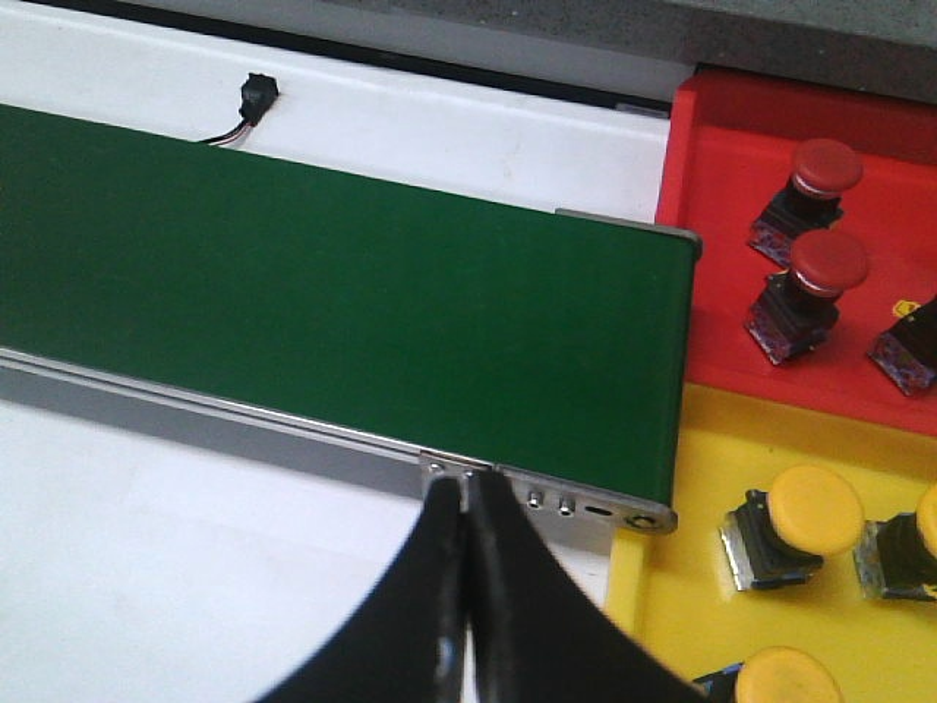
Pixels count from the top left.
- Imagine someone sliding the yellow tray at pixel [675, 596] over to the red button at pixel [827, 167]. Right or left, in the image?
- Right
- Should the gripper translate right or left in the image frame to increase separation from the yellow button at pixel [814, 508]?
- Left
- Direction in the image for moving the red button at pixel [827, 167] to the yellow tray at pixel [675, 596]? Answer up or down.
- Down
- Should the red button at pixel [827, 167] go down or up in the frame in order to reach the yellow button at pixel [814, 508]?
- Down
